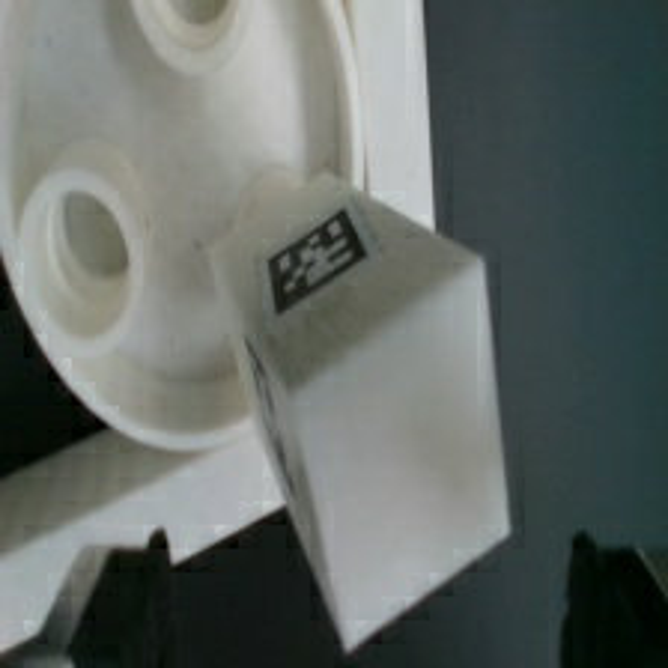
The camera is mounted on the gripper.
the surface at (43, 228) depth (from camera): 5.4 inches
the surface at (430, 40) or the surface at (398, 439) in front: the surface at (398, 439)
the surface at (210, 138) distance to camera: 6.0 inches
